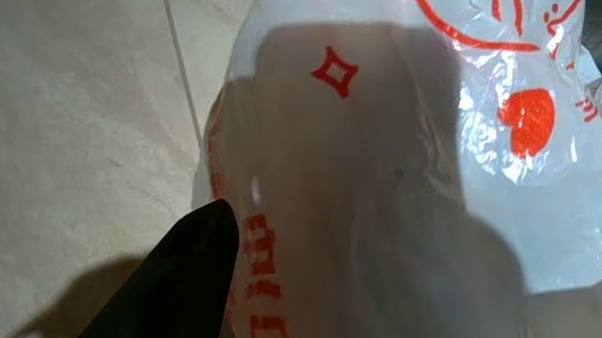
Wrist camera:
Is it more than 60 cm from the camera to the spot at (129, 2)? No.
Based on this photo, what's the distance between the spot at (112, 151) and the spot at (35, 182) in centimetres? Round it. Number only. 6
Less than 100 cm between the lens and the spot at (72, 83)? Yes.
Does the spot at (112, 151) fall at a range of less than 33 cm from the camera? No.
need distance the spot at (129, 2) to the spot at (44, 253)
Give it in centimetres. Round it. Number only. 19
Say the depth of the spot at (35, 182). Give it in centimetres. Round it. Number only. 50
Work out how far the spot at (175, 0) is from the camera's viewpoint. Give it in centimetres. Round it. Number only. 49
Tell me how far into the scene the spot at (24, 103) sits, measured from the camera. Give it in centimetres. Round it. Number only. 50
